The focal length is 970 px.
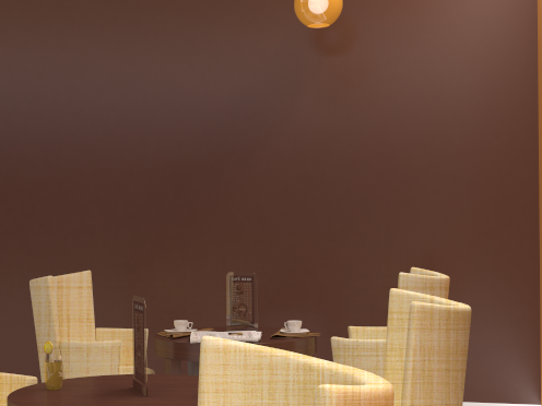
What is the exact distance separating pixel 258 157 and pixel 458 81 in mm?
1394

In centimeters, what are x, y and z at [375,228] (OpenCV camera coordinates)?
(69, 17, 656)

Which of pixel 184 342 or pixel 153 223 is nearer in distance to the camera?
pixel 184 342

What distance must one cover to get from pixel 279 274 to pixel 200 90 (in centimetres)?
139

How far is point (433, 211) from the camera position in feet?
21.3

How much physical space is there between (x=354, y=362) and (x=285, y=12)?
2724mm

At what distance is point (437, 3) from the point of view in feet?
21.4

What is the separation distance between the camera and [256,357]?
196cm

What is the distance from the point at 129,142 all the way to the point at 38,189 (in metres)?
0.72

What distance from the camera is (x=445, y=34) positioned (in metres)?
6.52

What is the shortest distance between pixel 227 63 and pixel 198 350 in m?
2.56

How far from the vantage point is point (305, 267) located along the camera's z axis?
6.63 metres

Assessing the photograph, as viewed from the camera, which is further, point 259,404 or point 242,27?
point 242,27

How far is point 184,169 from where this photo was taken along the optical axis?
6731 mm

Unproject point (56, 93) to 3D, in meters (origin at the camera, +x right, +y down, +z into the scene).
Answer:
(-1.51, -0.78, 6.75)

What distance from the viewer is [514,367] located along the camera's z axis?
6381mm

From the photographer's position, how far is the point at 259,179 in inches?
263

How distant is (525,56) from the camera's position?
642 cm

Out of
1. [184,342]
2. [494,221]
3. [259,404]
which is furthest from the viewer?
[494,221]

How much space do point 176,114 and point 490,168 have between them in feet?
6.96

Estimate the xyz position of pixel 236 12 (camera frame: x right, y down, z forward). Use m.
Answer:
(-0.24, -1.31, 6.73)

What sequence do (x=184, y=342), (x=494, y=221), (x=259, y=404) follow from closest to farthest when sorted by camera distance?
(x=259, y=404), (x=184, y=342), (x=494, y=221)
